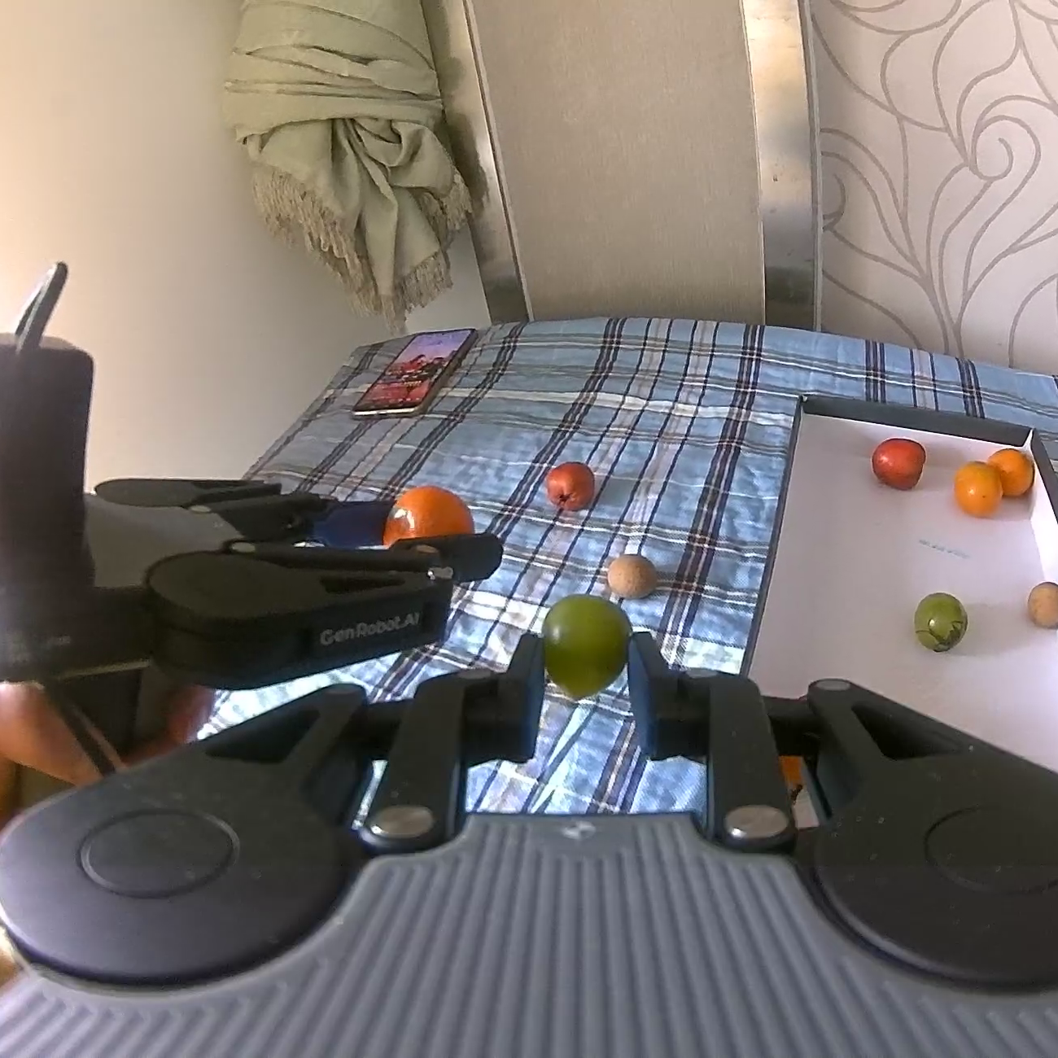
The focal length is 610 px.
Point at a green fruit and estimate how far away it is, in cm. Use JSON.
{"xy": [586, 656], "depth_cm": 14.2}
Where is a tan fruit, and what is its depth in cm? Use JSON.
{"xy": [631, 577], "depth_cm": 31.3}
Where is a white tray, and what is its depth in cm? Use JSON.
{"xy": [841, 587], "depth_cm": 30.0}
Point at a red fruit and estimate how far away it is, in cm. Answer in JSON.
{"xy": [898, 463], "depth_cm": 33.7}
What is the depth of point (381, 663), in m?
0.303
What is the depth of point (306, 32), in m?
0.410
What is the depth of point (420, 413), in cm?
52.2
